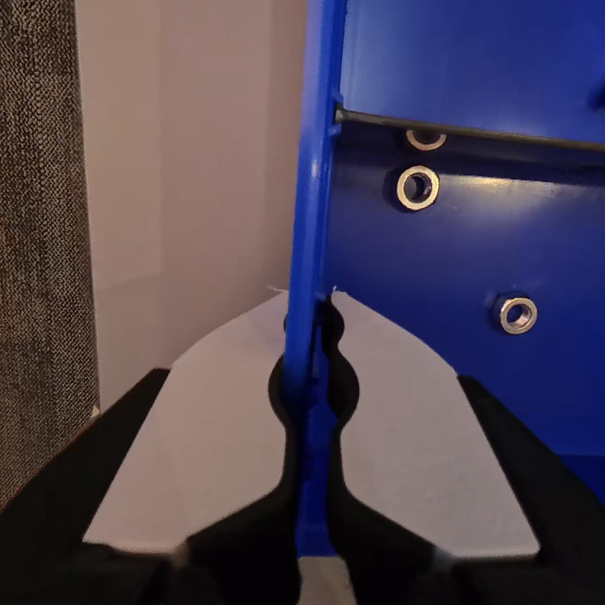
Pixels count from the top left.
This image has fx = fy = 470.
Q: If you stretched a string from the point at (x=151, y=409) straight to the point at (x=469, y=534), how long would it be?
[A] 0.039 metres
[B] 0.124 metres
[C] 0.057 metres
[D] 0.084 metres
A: C
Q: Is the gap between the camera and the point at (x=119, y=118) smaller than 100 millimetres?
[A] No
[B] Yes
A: A
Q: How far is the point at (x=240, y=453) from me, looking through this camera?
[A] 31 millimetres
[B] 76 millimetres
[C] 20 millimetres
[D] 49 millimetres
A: B
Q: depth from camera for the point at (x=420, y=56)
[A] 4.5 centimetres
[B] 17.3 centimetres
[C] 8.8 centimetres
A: B
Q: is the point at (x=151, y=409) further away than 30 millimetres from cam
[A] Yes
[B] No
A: A
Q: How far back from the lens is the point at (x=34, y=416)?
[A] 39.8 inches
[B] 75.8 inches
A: A
